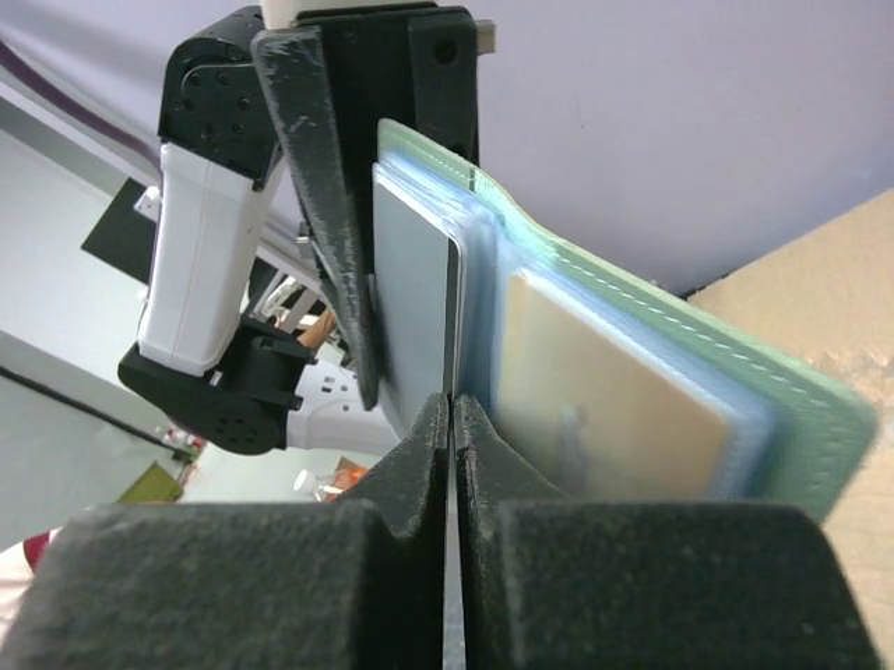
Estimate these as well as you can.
<question>Does nudging the pale grey card at pixel x=412, y=279 on its right side, as the camera sees it, move it closer or farther, relative to the tan card at pixel x=615, y=405?</question>
<answer>farther</answer>
<question>In a photo editor, should I drag the tan card at pixel x=615, y=405 left or right to bring it horizontally closer to the pale grey card at pixel x=412, y=279?</question>
<answer>left</answer>
<question>Facing the lens head-on, would the mint-green card holder at pixel x=824, y=419 be off to your left or right?</question>
<answer>left</answer>
<question>First claim: the pale grey card at pixel x=412, y=279 is closer to the camera than the tan card at pixel x=615, y=405. Second claim: the tan card at pixel x=615, y=405 is closer to the camera than the pale grey card at pixel x=412, y=279. Which should be rejected, the second claim or the first claim?</question>
<answer>the first claim</answer>
<question>Suppose a lens blur is added that grows stronger with distance from the camera. Which of the pale grey card at pixel x=412, y=279 or the tan card at pixel x=615, y=405 would be more blurred?</question>
<answer>the pale grey card</answer>
